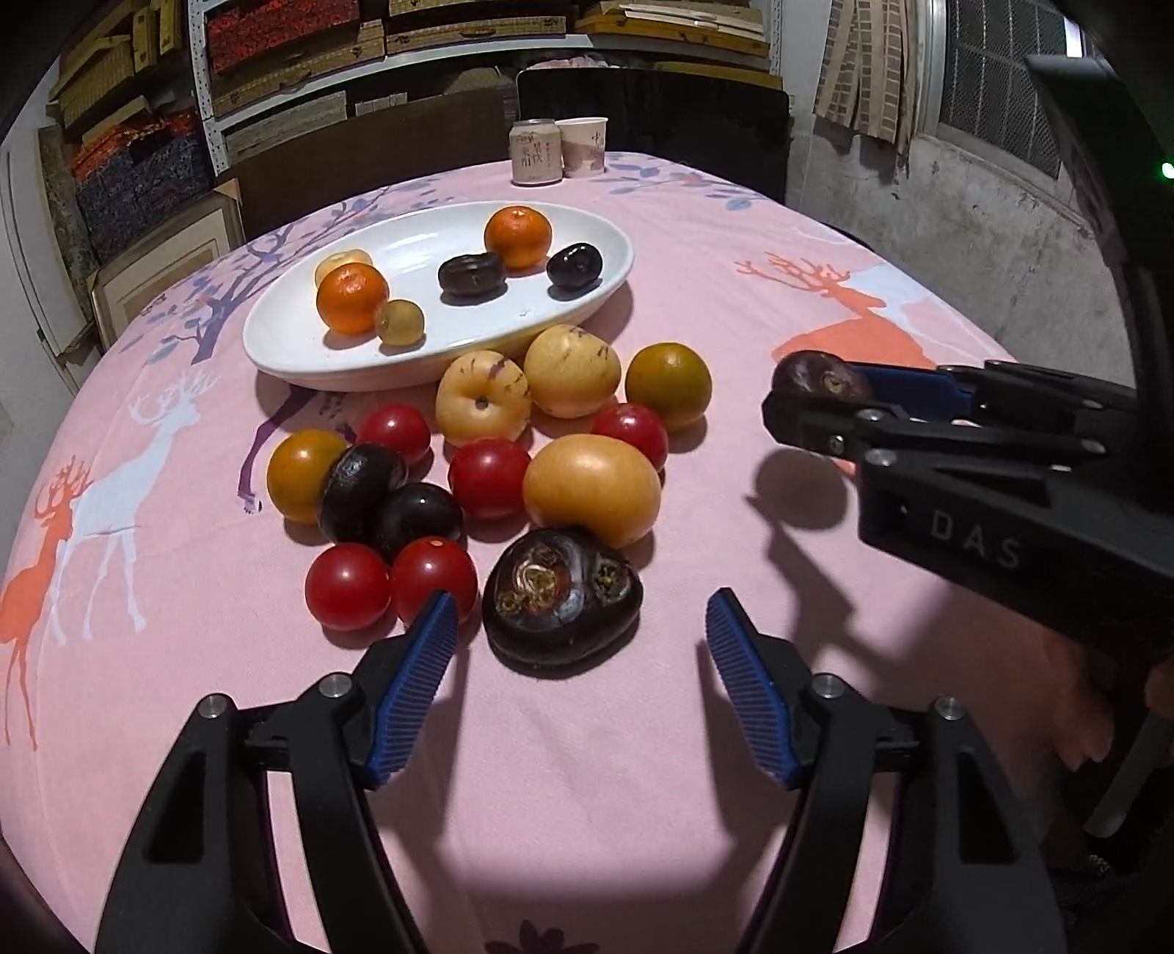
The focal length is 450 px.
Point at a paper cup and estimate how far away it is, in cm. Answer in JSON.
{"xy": [582, 144], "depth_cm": 45.9}
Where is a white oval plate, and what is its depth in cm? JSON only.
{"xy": [293, 344], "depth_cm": 23.2}
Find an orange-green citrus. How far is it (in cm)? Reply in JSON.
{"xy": [668, 386], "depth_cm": 17.0}
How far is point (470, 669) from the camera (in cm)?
12.8
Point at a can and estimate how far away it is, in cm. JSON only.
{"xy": [535, 150], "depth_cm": 44.0}
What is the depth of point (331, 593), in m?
0.122
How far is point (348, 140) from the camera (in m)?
0.870
